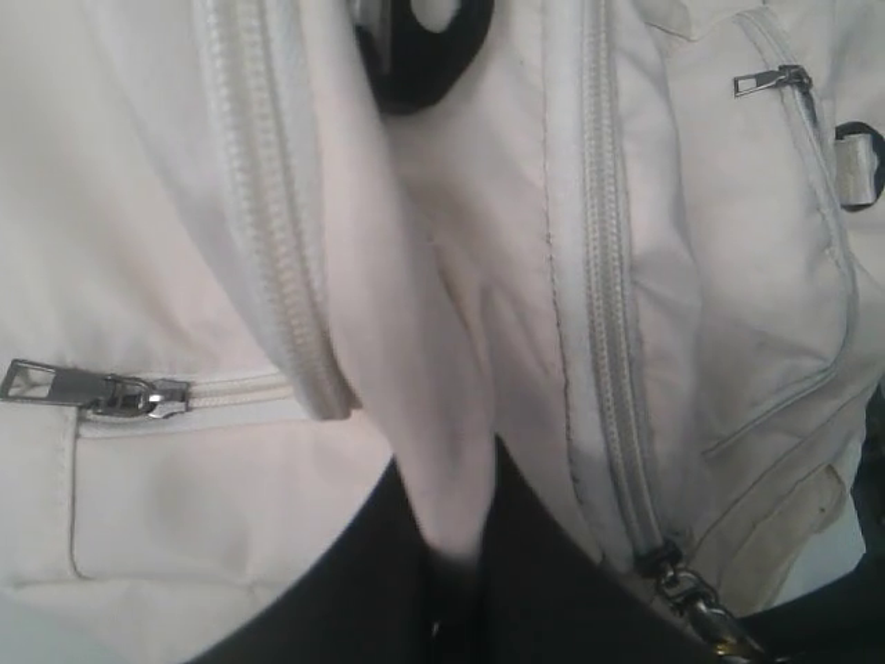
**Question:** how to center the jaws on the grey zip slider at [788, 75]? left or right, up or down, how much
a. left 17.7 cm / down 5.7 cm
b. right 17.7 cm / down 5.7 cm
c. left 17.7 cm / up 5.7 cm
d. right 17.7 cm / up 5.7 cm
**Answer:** d

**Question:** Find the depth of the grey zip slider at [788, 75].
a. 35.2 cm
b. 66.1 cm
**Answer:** a

